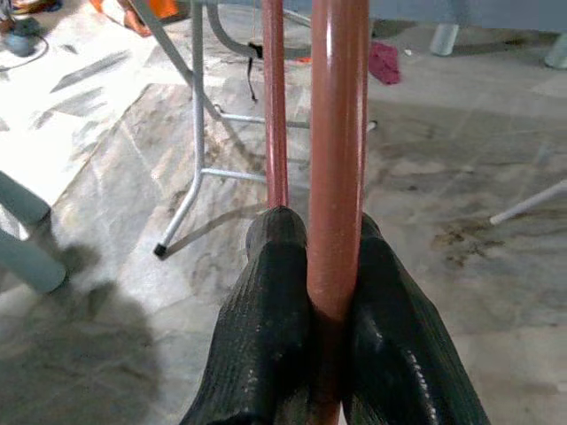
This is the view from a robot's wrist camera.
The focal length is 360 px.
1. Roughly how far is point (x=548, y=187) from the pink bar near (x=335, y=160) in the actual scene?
The distance is about 49.6 inches.
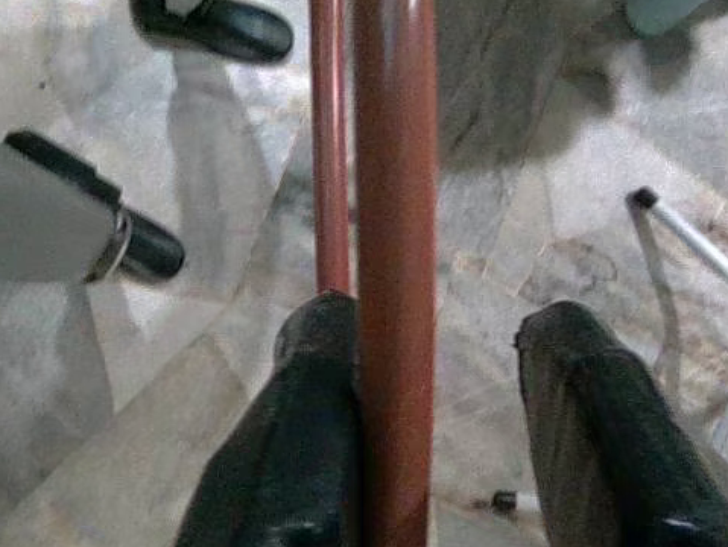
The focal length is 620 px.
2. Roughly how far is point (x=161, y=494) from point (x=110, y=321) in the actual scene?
The distance is about 9.1 inches.
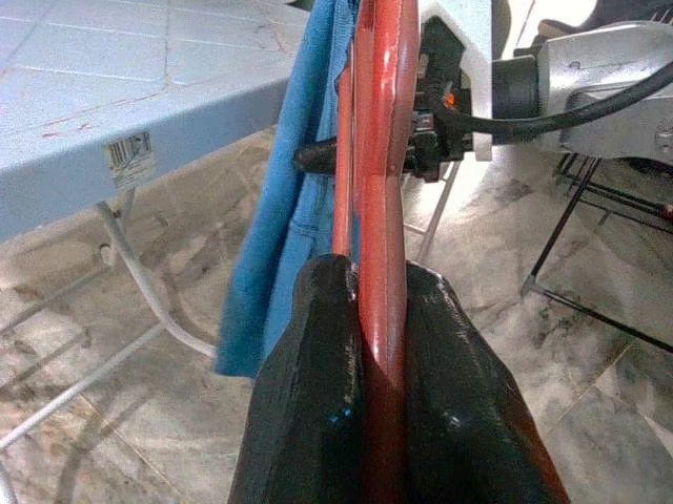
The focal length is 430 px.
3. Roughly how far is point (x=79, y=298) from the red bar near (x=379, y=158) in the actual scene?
The distance is about 46.1 inches.
